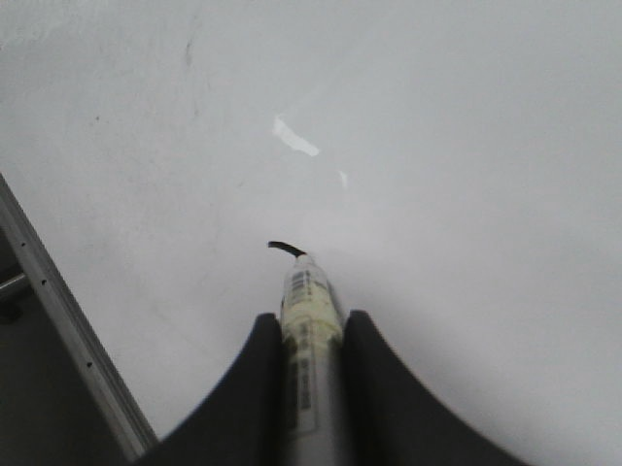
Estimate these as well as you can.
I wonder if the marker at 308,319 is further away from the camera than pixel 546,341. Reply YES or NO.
NO

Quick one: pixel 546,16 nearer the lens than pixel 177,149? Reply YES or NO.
YES

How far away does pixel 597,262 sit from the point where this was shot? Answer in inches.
5.3 inches

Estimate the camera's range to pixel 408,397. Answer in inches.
3.1 inches

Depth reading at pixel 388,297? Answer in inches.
6.3 inches

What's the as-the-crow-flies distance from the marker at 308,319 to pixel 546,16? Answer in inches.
5.0 inches

